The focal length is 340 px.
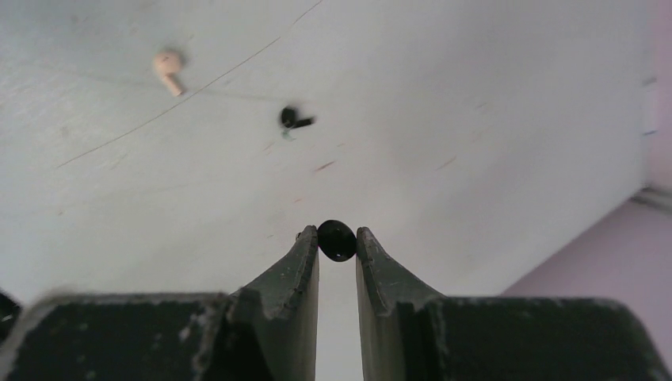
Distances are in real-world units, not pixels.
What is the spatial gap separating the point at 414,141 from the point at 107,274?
0.998 feet

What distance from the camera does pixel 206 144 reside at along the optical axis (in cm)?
27.7

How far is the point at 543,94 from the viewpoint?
0.392m

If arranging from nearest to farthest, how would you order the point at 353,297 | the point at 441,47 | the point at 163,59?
the point at 163,59 → the point at 441,47 → the point at 353,297

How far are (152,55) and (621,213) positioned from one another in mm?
684

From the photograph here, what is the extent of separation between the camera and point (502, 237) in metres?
0.454

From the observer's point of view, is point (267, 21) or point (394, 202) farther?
point (394, 202)

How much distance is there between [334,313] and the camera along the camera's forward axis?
0.391 m

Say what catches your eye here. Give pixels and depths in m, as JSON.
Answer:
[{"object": "tiny black earbud", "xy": [336, 242], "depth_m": 0.138}]

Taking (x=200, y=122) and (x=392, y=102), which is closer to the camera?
(x=200, y=122)

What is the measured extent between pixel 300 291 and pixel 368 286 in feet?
0.056

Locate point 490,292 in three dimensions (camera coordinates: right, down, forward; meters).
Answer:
(0.219, 0.146, 0.488)

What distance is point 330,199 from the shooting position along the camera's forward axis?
33.7cm

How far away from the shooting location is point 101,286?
0.286 meters

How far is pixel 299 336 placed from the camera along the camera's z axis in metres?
0.066

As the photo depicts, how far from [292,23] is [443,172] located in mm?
218

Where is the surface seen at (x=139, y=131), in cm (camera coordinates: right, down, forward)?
(-15.0, -4.5, 25.6)

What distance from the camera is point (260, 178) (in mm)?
303
